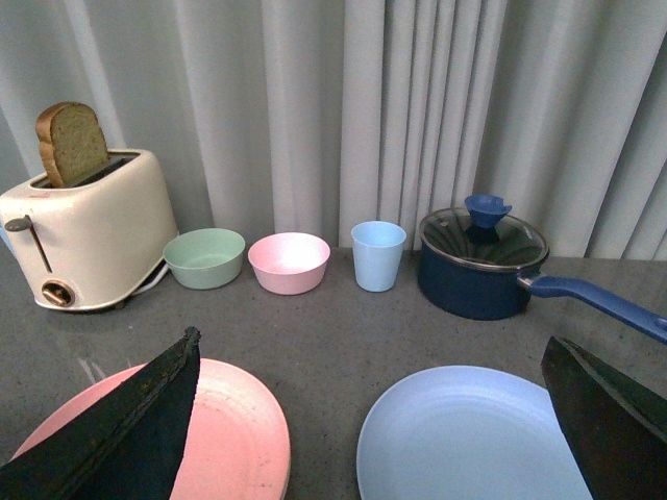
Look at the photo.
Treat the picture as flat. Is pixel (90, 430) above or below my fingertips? In the picture, pixel (90, 430) is below the fingertips.
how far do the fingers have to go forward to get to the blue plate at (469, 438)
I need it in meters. Close to 0.172 m.
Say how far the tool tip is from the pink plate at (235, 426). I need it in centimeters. About 32.9 cm.
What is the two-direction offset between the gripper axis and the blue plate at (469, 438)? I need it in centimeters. Move the gripper 11.8 cm right and 27.0 cm down.
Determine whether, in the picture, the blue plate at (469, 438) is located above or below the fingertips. In the picture, the blue plate at (469, 438) is below the fingertips.
